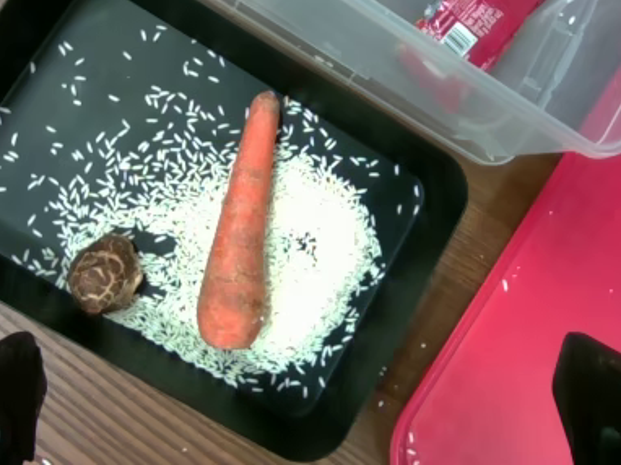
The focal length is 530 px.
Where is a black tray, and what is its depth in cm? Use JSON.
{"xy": [65, 4], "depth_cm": 31.1}
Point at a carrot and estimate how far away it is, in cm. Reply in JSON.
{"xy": [231, 303], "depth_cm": 27.6}
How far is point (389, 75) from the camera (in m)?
0.325
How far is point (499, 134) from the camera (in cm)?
31.4
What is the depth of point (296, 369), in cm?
31.4
